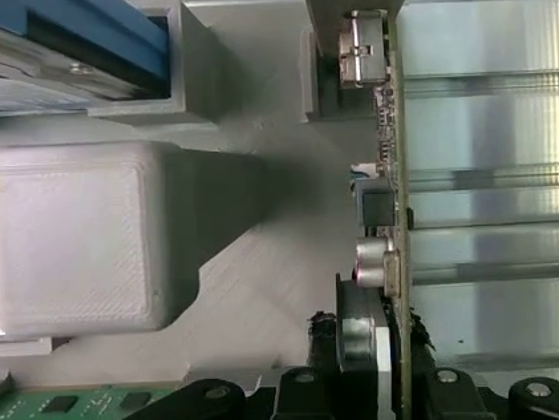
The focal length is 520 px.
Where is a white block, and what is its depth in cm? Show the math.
Location: (93, 219)
Edges: (83, 145), (95, 332)
Size in pixels = √((95 - 83)² + (332 - 145)²) = 187 px
True size ≈ 2.7 cm
Distance = focal length · true size / size in pixels = 520 · 2.7 / 187 = 7.5 cm
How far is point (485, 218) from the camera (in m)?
0.221
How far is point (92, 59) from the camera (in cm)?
12.7
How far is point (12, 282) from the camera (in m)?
0.074
